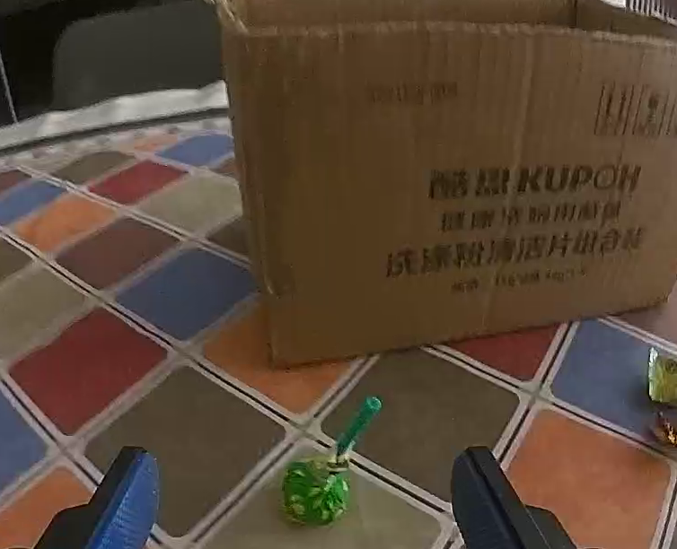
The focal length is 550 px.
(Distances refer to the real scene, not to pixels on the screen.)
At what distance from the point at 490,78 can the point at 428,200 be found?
0.173 feet

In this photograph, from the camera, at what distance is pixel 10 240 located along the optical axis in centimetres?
36.3

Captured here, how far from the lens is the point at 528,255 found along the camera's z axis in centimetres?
23.6

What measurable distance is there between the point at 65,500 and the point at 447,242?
0.188 metres

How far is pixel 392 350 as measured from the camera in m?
0.259

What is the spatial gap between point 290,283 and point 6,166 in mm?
442

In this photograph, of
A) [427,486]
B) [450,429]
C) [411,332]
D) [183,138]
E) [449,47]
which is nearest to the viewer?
[449,47]

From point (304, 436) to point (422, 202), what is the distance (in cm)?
10.5

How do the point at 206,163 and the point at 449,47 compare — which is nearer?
the point at 449,47

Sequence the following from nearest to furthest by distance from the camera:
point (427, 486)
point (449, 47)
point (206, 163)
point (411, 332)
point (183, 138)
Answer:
1. point (449, 47)
2. point (427, 486)
3. point (411, 332)
4. point (206, 163)
5. point (183, 138)

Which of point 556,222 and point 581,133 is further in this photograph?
point 556,222

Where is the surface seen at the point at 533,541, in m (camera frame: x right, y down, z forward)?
(0.033, 0.043, 0.079)

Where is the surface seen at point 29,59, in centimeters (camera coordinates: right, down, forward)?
(-185.9, -135.9, 281.9)

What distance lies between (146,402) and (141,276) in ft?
0.340

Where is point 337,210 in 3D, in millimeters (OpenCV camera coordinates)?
(0, -24, 203)

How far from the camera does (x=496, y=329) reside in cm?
26.3

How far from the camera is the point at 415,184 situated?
203 millimetres

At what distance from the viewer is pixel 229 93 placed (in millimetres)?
188

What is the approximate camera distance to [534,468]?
7.96 inches

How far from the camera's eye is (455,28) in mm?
169

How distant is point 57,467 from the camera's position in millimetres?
202

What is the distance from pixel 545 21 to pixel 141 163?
0.346 metres

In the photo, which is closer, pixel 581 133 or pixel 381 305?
pixel 581 133
